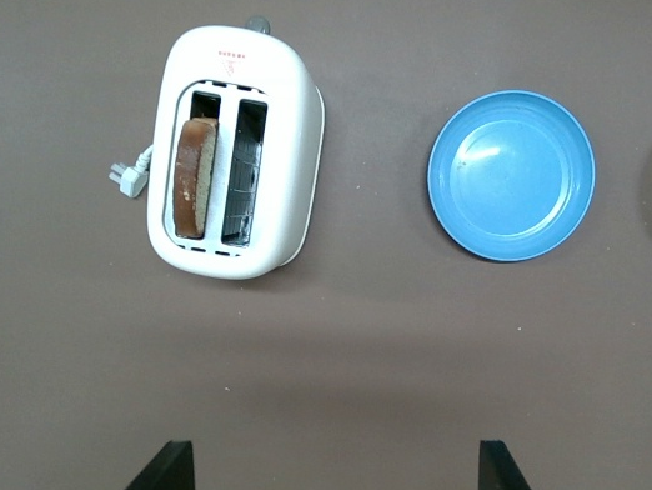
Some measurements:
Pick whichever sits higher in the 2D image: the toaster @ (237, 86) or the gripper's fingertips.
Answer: the toaster @ (237, 86)
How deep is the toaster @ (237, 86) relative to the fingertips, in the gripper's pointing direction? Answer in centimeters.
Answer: 27.9
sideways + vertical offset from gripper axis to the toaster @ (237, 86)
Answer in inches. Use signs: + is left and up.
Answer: (4.2, 7.8)
